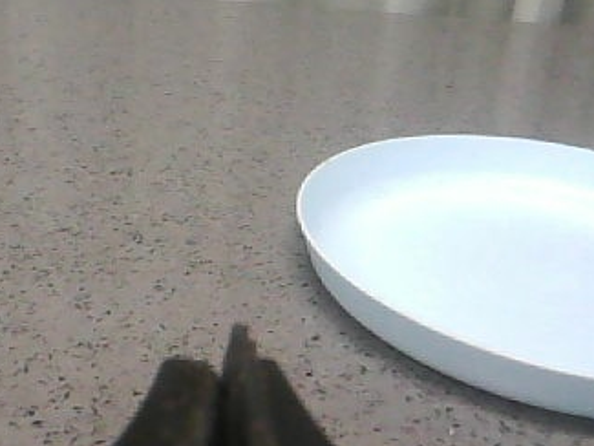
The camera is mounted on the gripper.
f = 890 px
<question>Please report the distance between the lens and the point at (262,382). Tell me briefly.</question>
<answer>The estimated depth of the point at (262,382) from the camera is 11.0 centimetres.</answer>
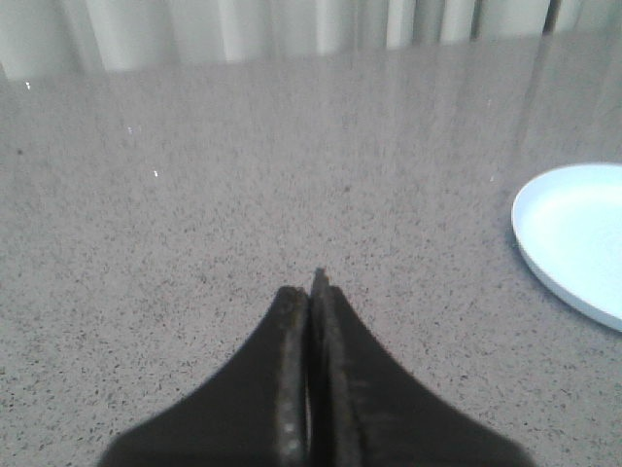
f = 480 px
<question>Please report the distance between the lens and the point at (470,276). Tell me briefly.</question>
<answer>The estimated depth of the point at (470,276) from the camera is 34.5 centimetres.</answer>
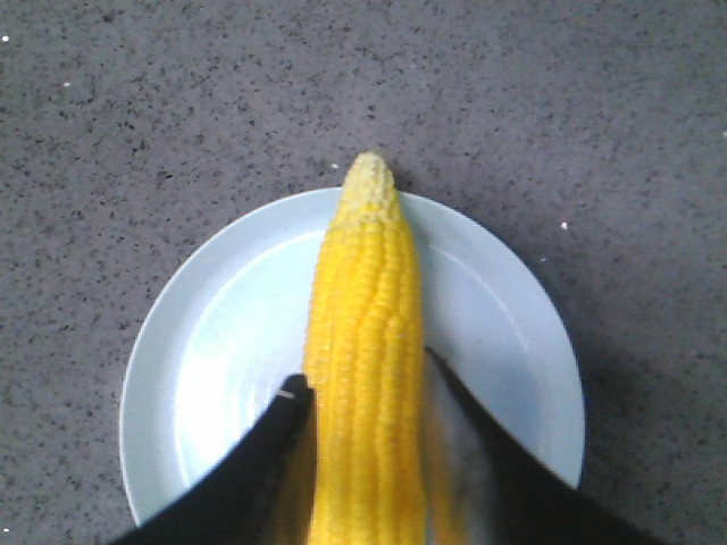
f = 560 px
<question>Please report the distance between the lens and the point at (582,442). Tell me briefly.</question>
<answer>The estimated depth of the point at (582,442) from the camera is 21.2 centimetres.</answer>
